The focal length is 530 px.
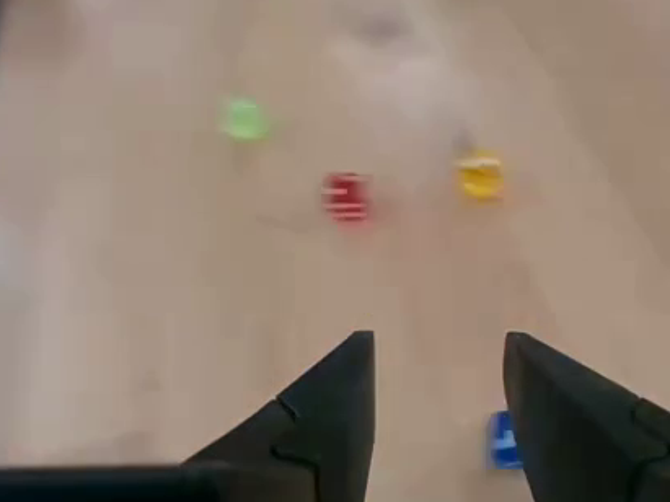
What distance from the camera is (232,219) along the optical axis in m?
0.227

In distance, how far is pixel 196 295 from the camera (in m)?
0.211

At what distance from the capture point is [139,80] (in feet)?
0.945

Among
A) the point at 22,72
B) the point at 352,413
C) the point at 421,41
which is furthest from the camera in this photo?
the point at 22,72

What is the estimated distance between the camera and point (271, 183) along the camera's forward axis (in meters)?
0.233

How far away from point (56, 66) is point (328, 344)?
234 millimetres

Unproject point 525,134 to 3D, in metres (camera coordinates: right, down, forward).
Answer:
(0.081, -0.050, 0.219)

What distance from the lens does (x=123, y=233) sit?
235 mm

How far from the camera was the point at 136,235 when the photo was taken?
0.764 ft

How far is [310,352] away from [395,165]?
88mm

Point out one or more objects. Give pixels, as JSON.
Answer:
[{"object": "tiny blue die", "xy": [502, 440]}]

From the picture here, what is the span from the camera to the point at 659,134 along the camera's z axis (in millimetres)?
206

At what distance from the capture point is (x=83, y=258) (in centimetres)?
23.2

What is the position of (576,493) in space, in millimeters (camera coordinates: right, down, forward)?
(34, 35, 71)

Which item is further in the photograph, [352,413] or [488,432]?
[488,432]

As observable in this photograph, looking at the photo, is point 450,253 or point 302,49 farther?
point 302,49

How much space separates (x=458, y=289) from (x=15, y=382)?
0.545 ft

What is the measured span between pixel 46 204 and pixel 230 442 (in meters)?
0.226
